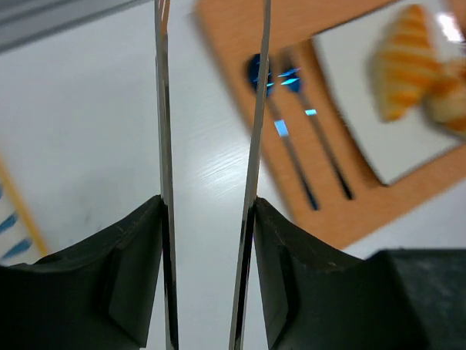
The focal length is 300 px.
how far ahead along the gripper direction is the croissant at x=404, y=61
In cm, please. 25.0cm ahead.
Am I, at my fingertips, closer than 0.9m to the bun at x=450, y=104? yes
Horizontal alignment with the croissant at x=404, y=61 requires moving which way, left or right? It's right for the croissant at x=404, y=61.
